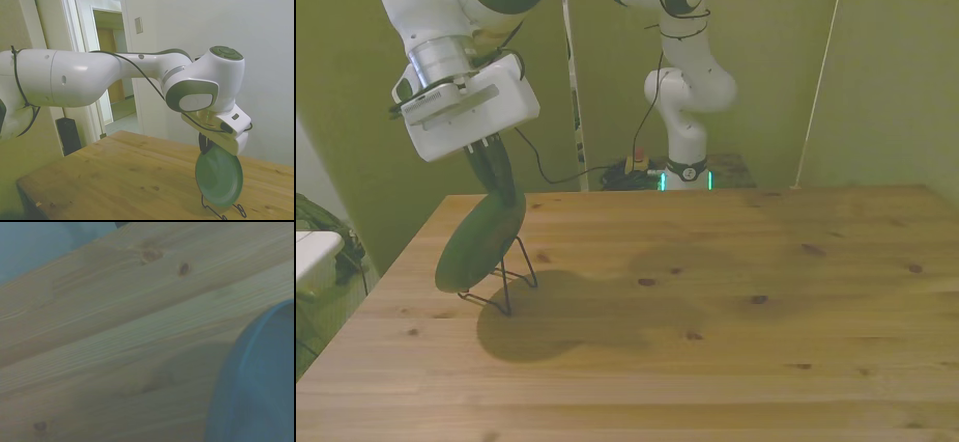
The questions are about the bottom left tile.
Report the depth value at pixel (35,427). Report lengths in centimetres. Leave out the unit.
41.9
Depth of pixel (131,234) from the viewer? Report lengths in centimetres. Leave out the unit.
45.4
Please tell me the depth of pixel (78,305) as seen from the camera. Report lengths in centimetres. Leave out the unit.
45.4
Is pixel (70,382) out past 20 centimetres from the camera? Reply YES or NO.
YES.
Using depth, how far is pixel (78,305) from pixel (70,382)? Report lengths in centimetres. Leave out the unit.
12.2
